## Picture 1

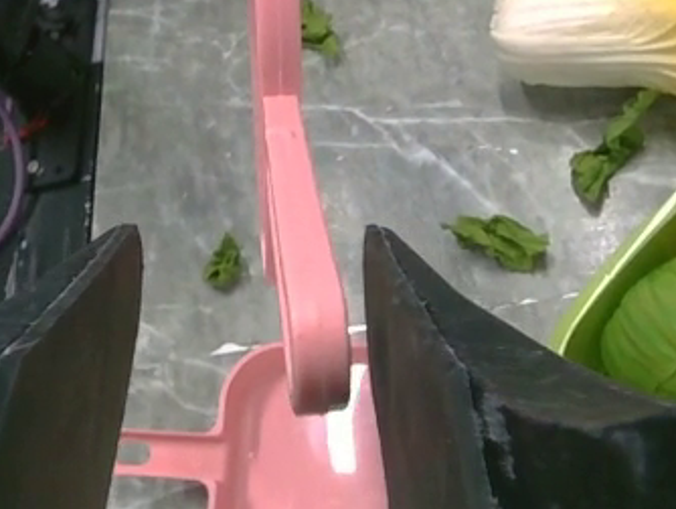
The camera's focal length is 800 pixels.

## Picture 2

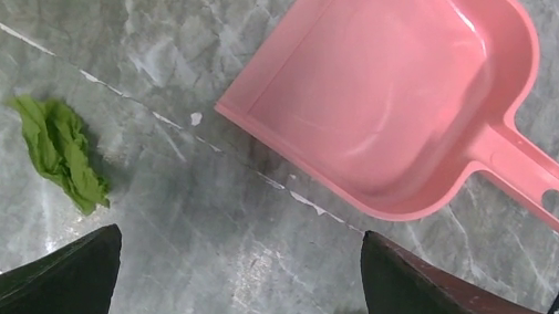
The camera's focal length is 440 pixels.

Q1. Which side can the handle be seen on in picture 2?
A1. Right

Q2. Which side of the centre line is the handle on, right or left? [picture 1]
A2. Left

